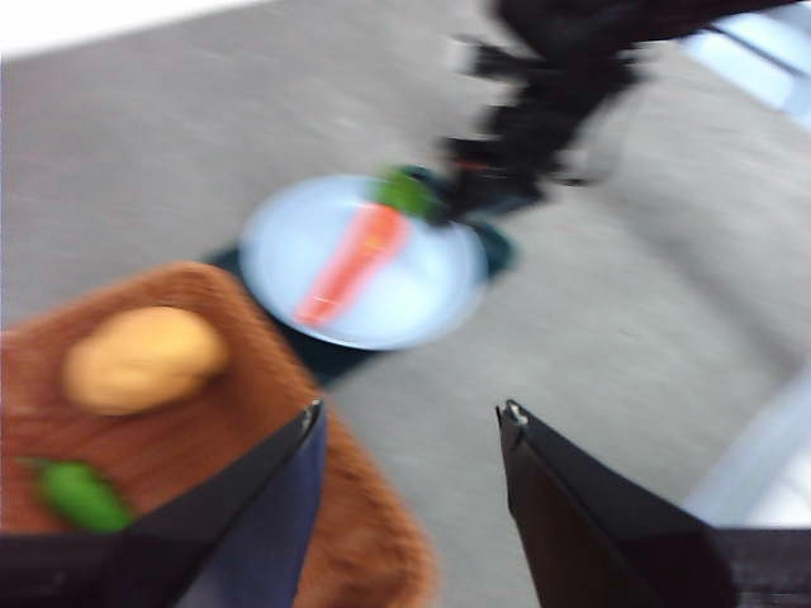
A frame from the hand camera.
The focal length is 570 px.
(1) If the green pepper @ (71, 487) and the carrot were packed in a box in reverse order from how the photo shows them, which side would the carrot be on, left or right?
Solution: left
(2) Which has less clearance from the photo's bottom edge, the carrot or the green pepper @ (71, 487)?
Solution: the green pepper
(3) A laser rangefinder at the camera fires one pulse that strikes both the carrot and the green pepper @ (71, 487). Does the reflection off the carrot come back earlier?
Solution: no
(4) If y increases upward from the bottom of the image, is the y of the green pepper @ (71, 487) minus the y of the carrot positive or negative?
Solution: negative
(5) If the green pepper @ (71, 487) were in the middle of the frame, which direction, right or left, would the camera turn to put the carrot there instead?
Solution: right
